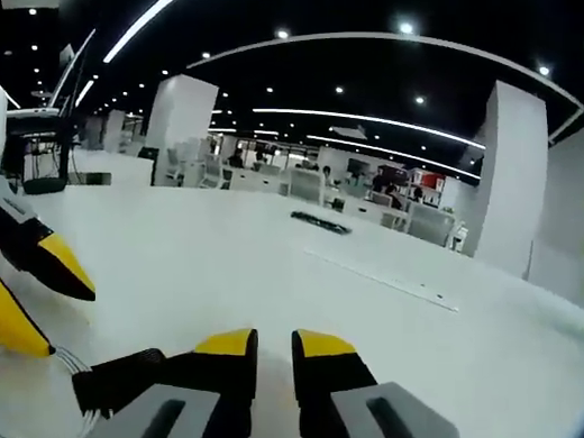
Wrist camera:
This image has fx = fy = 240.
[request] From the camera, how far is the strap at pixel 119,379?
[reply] approx. 6.8 centimetres
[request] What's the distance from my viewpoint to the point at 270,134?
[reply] approx. 522.4 centimetres
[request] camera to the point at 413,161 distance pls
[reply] approx. 494.1 centimetres
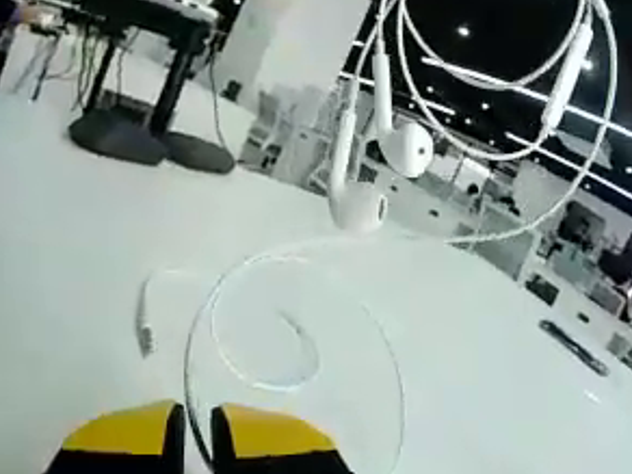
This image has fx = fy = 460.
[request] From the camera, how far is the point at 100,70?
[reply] approx. 144.2 centimetres
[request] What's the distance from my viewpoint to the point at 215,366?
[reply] approx. 18.2 centimetres
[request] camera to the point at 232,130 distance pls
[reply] approx. 224.0 centimetres
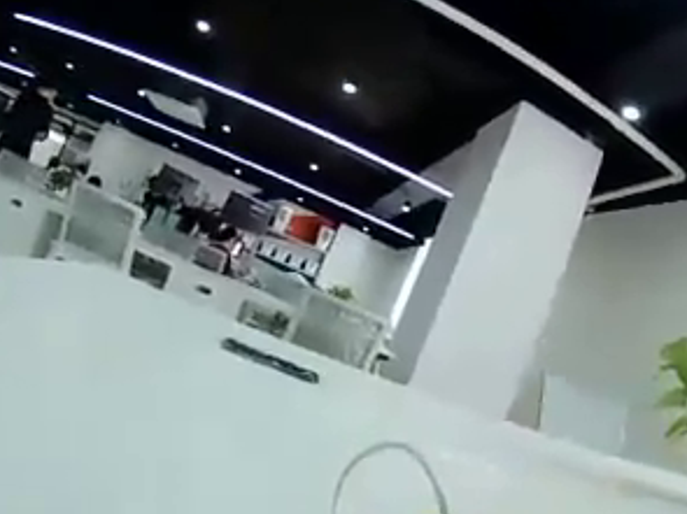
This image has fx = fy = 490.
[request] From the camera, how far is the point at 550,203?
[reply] approx. 291.0 centimetres
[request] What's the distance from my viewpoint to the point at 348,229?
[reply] approx. 510.4 centimetres
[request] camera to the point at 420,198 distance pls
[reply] approx. 482.3 centimetres
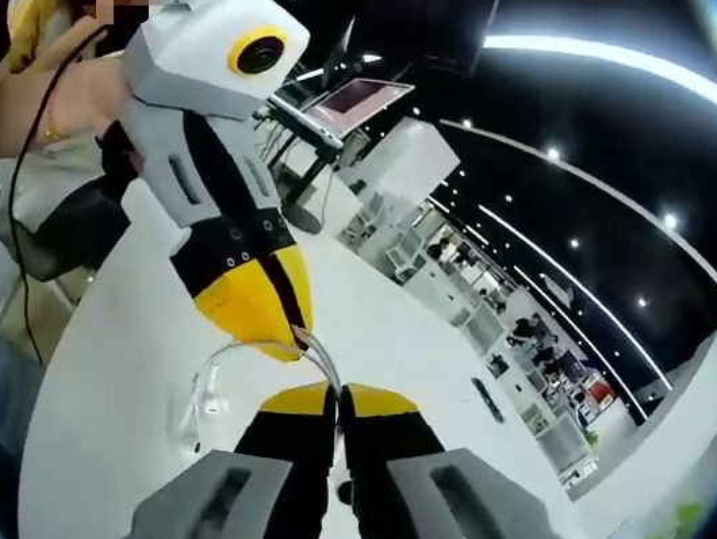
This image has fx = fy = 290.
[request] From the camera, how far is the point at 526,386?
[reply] approx. 213.2 centimetres
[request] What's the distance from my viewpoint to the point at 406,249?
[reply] approx. 364.2 centimetres
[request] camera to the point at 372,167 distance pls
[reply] approx. 485.9 centimetres
